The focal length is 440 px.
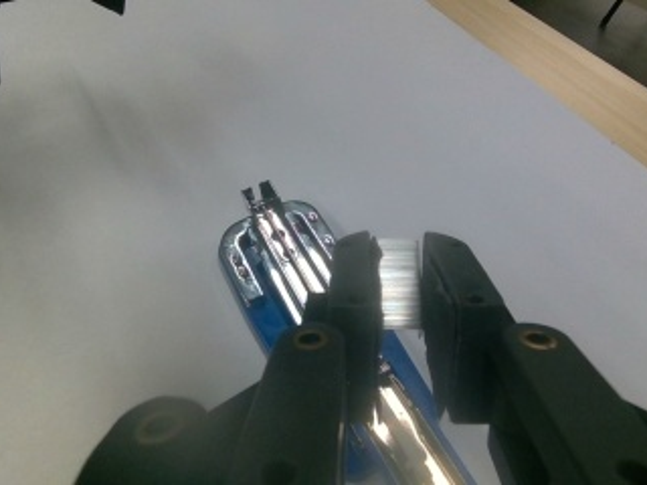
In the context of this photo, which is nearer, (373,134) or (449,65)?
(373,134)

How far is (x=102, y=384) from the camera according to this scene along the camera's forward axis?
20.3 cm

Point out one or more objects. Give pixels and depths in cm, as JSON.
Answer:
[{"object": "blue stapler", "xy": [278, 263], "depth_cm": 20.7}]

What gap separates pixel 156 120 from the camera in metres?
0.308

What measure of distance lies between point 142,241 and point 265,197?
8.1 centimetres

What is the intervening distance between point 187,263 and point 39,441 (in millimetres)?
97

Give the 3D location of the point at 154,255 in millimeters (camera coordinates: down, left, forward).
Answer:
(7, 90, 242)

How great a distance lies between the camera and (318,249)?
8.44 inches

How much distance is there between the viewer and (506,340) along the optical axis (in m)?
0.066

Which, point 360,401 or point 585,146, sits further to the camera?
point 585,146

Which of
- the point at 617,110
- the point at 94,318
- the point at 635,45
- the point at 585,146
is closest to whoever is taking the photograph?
the point at 94,318

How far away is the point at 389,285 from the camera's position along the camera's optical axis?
92 millimetres

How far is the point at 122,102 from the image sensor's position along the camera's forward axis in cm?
32.2

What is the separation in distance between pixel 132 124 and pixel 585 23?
187.5 cm

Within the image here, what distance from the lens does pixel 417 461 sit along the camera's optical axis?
0.478 feet

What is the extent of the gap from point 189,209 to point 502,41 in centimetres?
30.6

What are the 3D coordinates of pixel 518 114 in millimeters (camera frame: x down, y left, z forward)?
(-89, -134, 292)

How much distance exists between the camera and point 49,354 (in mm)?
213
